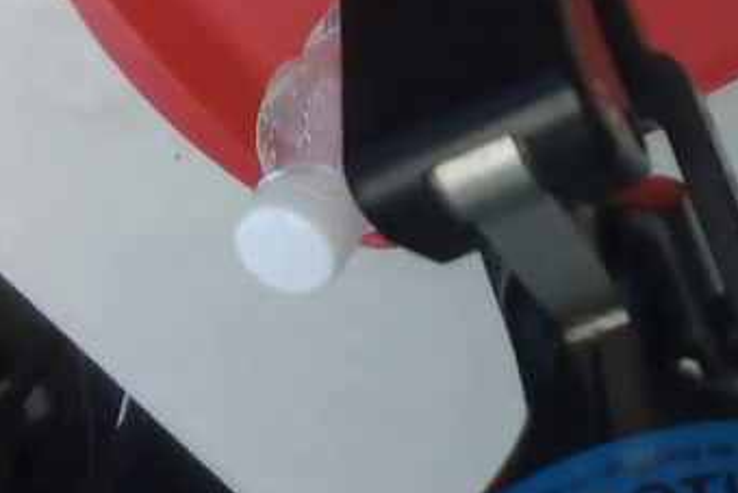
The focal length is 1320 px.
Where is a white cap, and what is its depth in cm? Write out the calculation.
Location: (300, 231)
Endpoints: (255, 196), (347, 258)
Size in the image = √((347 − 255)² + (258 − 196)²) = 111 px
True size ≈ 3.0 cm
Depth = focal length × true size / size in the image = 1320 × 3.0 / 111 = 35.7 cm
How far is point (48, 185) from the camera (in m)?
0.70
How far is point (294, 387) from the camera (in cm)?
75.1
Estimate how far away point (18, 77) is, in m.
0.66
